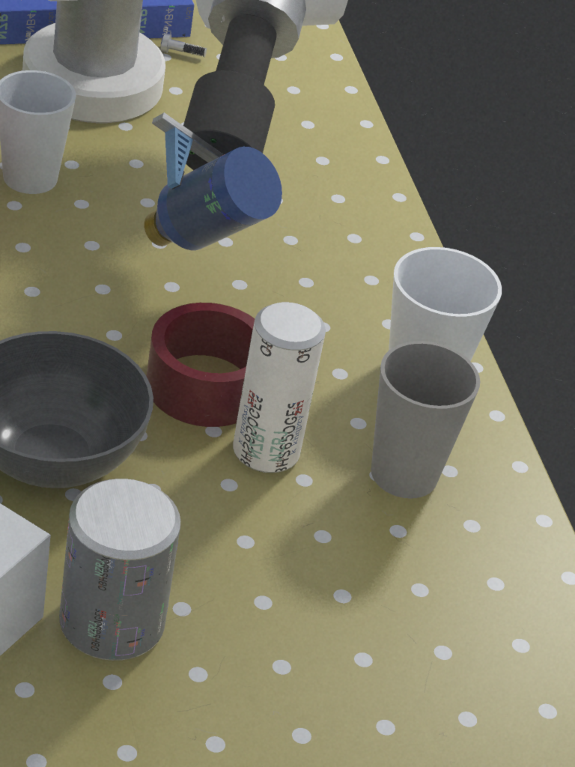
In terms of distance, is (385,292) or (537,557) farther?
(385,292)

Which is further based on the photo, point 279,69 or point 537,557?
point 279,69

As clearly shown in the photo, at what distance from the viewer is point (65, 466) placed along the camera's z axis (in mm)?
1352

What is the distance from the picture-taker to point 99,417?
57.43 inches

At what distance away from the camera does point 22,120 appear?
5.311ft

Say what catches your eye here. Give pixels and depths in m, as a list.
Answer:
- bolt (180, 46): 1.877 m
- cup (416, 426): 1.399 m

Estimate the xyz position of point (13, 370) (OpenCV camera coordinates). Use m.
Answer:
(-0.211, -0.010, 1.452)

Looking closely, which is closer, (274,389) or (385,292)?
(274,389)

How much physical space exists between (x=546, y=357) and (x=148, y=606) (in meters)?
1.65

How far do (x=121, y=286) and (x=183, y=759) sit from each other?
0.49 m

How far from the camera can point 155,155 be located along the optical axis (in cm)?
175.2

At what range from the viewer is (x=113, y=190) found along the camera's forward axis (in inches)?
67.01

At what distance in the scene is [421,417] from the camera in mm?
1391

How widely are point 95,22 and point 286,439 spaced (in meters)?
0.51

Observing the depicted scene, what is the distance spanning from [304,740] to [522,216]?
193.8 cm

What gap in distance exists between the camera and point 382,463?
144.6cm

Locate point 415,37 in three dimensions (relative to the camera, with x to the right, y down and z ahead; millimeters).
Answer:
(235, -637, 3477)

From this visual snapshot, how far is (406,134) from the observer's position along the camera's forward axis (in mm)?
3232
